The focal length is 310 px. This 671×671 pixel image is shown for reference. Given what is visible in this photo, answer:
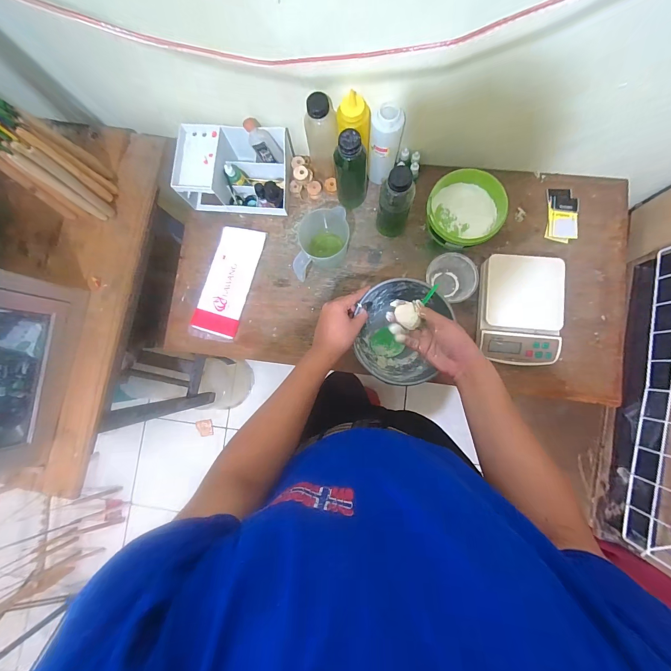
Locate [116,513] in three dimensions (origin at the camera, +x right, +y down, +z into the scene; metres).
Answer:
(-0.987, 0.800, 1.401)

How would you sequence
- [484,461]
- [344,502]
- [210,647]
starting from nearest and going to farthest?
[210,647], [344,502], [484,461]

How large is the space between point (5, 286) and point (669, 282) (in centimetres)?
122.6

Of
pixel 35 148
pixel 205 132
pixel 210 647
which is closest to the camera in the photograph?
pixel 210 647

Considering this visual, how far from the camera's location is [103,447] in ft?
4.57

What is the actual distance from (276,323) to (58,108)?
68.8cm

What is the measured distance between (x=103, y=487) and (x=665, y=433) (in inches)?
74.22

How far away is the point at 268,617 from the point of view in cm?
17.8

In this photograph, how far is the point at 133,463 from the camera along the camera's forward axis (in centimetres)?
142.9

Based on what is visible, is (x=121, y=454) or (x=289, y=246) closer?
(x=289, y=246)

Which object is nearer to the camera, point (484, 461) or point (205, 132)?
point (484, 461)

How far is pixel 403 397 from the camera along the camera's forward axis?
1350 millimetres

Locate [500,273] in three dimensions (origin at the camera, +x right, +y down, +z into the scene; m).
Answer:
(0.340, -0.128, 0.639)

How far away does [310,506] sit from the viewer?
0.895ft

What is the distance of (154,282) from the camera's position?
1099 millimetres

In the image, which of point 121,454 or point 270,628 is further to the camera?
point 121,454

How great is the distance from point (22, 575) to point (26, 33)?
180.3 cm

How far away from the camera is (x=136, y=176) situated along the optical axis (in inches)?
26.35

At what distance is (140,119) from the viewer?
72.1cm

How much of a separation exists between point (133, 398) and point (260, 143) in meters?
1.09

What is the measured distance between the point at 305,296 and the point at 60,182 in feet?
1.62

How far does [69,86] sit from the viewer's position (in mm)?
637

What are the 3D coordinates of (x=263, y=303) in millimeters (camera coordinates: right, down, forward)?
(-165, -74, 714)
